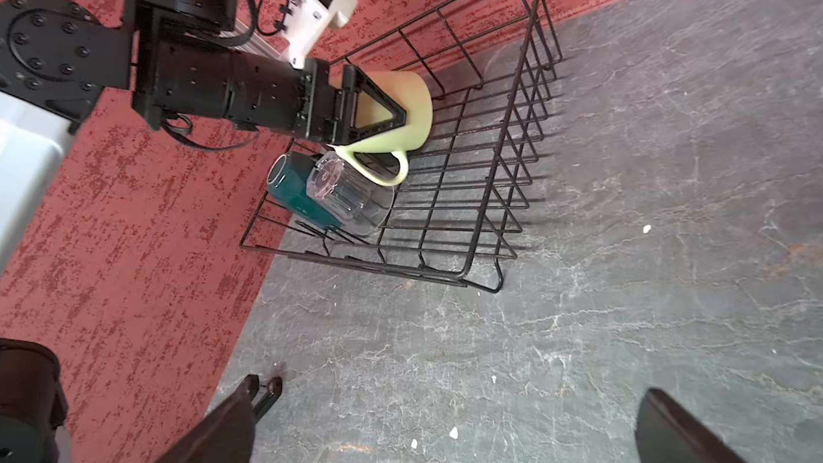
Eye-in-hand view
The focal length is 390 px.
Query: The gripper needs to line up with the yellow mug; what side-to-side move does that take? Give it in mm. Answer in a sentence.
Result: The arm's lateral step to align the jaws with the yellow mug is 43 mm to the left.
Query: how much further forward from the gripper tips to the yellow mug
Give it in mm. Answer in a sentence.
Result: In the pointing direction, the distance still to close between the jaws and the yellow mug is 350 mm.
